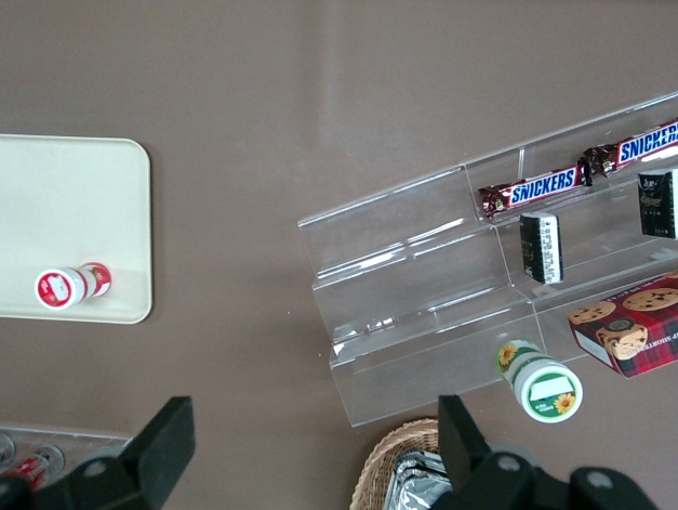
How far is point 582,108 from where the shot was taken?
545 mm

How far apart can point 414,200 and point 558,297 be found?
20.9 centimetres

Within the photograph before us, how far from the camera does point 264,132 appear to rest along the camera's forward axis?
573 millimetres

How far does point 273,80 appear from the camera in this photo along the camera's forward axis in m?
0.562

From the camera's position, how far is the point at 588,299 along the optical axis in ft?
1.571

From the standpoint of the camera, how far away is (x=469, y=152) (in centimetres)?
55.9

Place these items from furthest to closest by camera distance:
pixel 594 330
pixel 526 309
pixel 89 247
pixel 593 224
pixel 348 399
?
1. pixel 89 247
2. pixel 593 224
3. pixel 348 399
4. pixel 526 309
5. pixel 594 330

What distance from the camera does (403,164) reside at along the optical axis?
566mm

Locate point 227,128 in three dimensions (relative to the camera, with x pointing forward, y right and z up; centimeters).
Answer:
(57.6, -14.9, 16.9)

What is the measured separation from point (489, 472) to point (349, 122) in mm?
518

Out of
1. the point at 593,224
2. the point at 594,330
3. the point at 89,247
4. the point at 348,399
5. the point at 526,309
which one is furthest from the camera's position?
the point at 89,247

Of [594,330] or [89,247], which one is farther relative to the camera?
[89,247]

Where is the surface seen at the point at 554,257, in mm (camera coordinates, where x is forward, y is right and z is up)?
(446, 225, -2)

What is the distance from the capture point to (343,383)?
517 millimetres

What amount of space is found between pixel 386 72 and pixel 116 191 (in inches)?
15.79

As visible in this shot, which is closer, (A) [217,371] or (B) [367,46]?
(B) [367,46]

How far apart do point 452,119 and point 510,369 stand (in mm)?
329

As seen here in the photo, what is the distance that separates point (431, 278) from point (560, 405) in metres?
0.269

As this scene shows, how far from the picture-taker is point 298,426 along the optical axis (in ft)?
2.084

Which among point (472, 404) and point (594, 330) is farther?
point (472, 404)

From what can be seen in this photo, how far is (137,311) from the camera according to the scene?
0.622 metres

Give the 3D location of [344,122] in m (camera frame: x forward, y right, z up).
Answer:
(0.564, 0.007, 0.174)

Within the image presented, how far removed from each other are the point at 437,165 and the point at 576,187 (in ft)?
0.546
